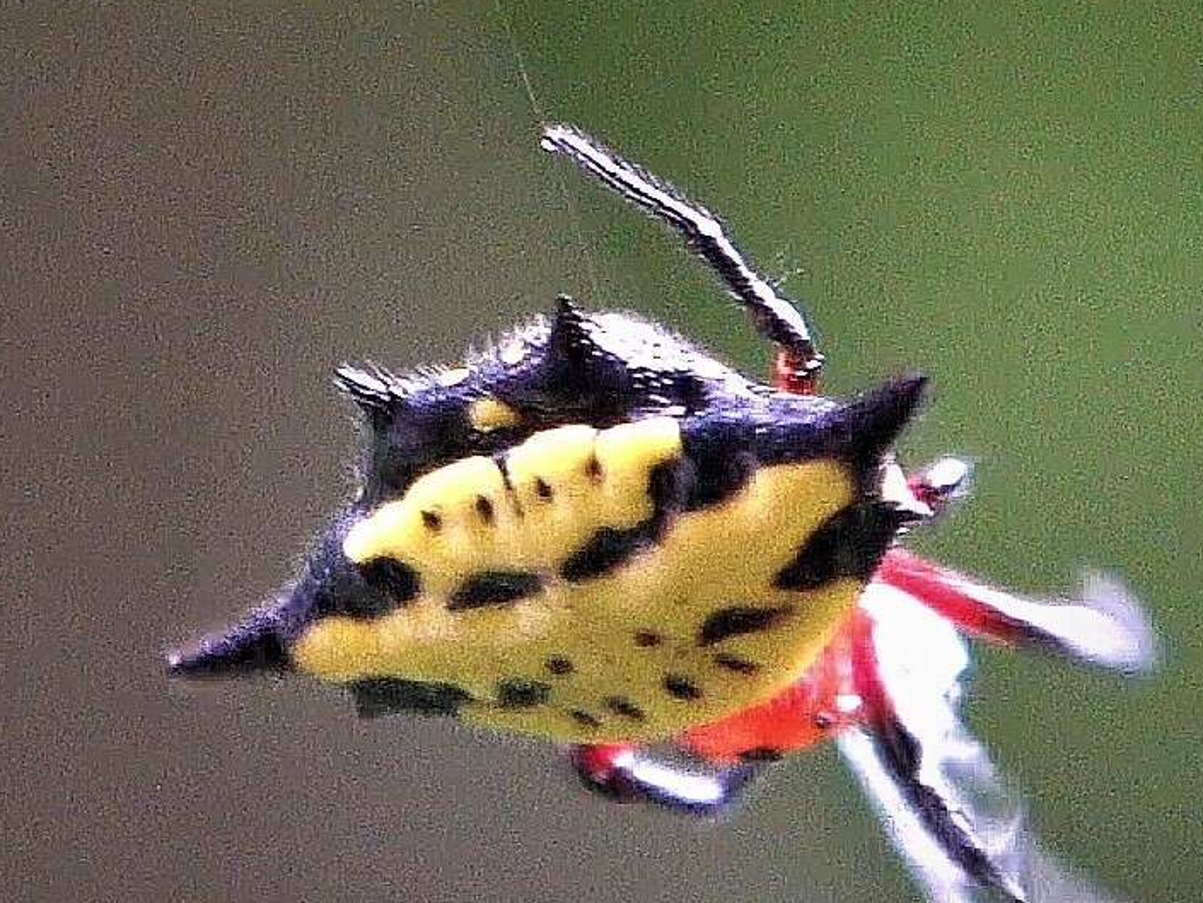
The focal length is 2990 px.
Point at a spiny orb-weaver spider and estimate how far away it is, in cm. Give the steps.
Position in the image: (635, 547)
Edge pixels: (183, 649), (1120, 586)
Apparent size = √((1120 − 183)² + (649 − 586)²) = 939 px
Real size ≈ 1.4 cm
Distance = focal length × real size / apparent size = 2990 × 1.4 / 939 = 4.5 cm
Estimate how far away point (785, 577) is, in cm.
4.4
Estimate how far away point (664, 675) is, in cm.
4.6
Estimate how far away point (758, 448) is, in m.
0.04
